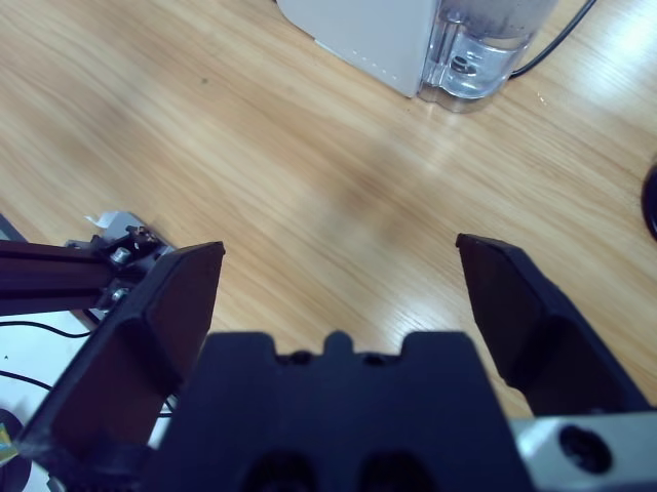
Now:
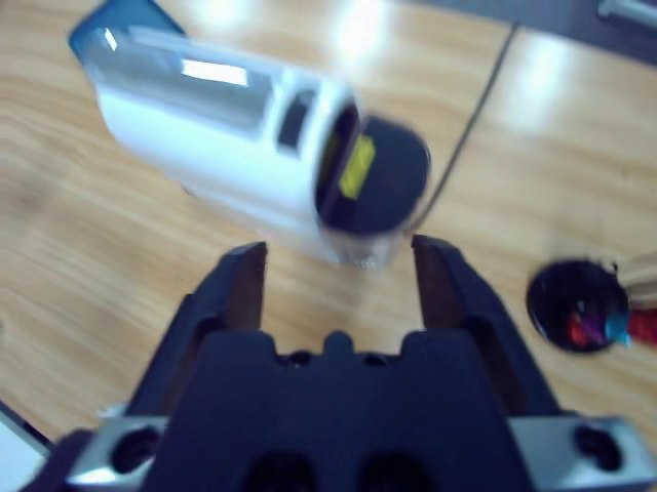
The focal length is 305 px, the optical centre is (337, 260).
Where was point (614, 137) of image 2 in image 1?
out of view
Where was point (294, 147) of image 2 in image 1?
out of view
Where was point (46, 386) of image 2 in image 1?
[31, 182]
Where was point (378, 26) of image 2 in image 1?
out of view
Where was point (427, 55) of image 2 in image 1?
out of view
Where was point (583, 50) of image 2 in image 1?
out of view
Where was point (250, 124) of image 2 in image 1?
out of view
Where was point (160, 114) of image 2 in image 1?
out of view
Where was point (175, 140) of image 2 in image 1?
out of view
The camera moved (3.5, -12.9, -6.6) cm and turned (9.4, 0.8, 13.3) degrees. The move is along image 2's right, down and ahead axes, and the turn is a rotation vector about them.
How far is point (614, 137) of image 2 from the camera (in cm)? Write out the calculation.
Same point in image 1: out of view, so can't triangulate
Estimated depth ≈ 39.2 cm
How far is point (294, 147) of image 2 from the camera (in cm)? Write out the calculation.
Same point in image 1: out of view, so can't triangulate
Estimated depth ≈ 20.3 cm
